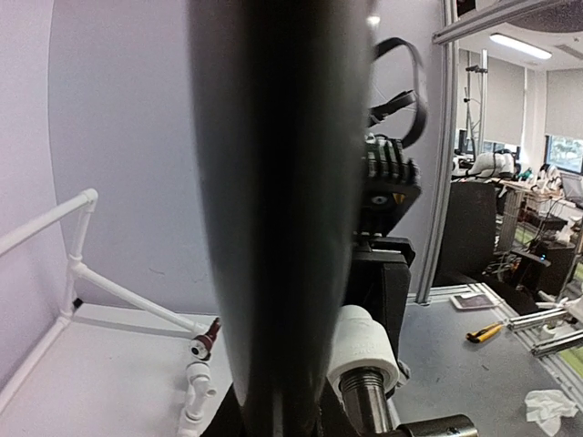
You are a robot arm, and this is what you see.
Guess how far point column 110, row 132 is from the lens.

684 mm

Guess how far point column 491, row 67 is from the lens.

3232 mm

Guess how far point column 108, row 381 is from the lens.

517 mm

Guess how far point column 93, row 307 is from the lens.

761 mm

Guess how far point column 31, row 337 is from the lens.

568 mm

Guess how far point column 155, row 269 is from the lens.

784 mm

